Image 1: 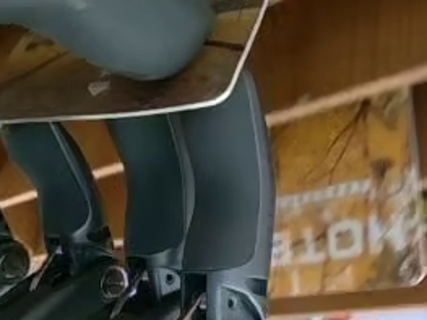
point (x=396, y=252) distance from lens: 14.9cm.
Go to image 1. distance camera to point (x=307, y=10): 16.2cm.
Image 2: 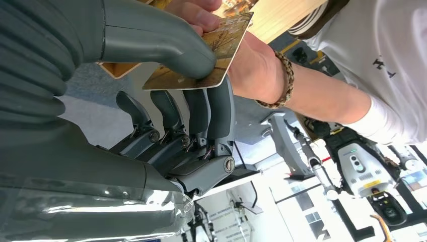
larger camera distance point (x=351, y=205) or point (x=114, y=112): Point (x=351, y=205).
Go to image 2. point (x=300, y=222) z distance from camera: 475.6cm.
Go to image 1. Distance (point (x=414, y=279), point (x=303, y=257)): 2.9cm.
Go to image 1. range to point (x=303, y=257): 16.6cm.
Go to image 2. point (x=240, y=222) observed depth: 431.1cm.
